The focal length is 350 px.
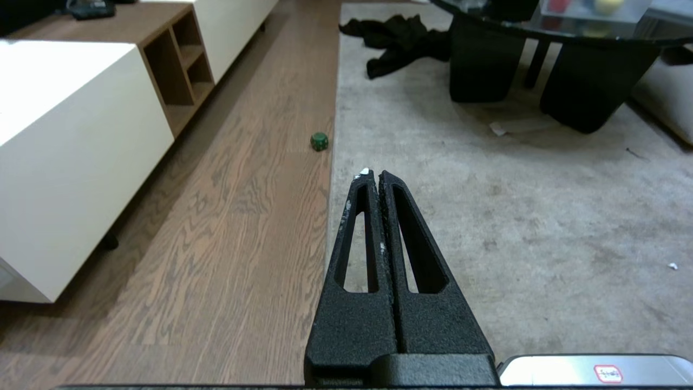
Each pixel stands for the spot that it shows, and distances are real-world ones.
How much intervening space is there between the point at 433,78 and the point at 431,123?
0.371m

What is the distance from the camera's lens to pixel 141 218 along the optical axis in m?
1.010

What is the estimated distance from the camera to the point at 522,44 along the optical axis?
4.072 feet

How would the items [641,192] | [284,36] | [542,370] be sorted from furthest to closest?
[284,36], [641,192], [542,370]

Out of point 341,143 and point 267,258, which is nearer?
point 267,258

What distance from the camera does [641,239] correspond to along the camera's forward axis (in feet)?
2.980

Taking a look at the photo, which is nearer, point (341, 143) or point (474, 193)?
point (474, 193)

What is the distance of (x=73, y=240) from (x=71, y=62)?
40.1 cm

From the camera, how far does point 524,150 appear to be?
46.96 inches

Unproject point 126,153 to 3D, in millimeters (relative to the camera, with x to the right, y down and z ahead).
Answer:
(-538, -123, 896)

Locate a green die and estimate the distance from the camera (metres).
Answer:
(320, 141), 1.194 metres

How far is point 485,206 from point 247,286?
0.686 metres

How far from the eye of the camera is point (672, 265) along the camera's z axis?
0.847 m

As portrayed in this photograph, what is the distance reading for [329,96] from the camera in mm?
1486

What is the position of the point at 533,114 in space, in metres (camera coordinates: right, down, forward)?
(0.750, -0.339, 1.350)

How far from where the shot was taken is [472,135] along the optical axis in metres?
1.264

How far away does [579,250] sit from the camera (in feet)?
2.912

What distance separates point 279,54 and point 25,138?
1345 mm
